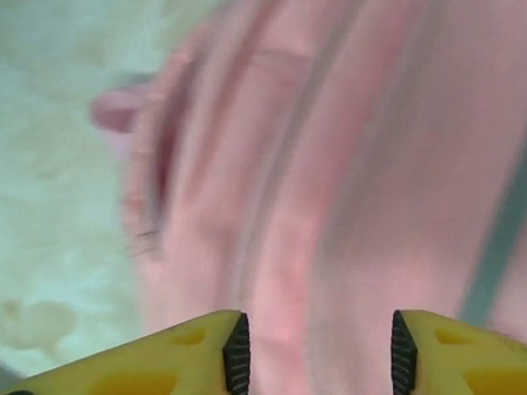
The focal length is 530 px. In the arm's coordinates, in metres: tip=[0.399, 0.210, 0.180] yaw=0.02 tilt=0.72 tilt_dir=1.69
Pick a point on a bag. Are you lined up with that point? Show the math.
Bag: pixel (465, 106)
Where the gripper would land if lowered vertically: (348, 301)
Error right in the picture ≈ 0.048 m
Error up in the picture ≈ 0.074 m
Picture right, in the arm's axes = (cos(yaw), sin(yaw)) = (cos(0.02), sin(0.02)) = (1.000, 0.020)
Picture up, in the arm's axes = (-sin(yaw), cos(yaw)) = (-0.020, 1.000)
Move = error right × picture right + error up × picture up = 0.048 × (1.000, 0.020) + 0.074 × (-0.020, 1.000) = (0.047, 0.075) m
Goal = tip + move = (0.399, 0.210) + (0.047, 0.075) = (0.446, 0.285) m
Distance to move = √(0.047² + 0.075²) = 0.089 m
Lined up (within 0.02 m)? 0.089 ≥ 0.02, so no
